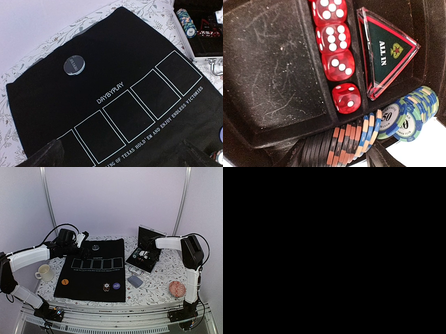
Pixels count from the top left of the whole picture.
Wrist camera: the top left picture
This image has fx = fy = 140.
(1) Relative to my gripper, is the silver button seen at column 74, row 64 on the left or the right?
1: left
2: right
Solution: 1
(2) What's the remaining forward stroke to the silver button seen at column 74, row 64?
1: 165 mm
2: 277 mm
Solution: 2
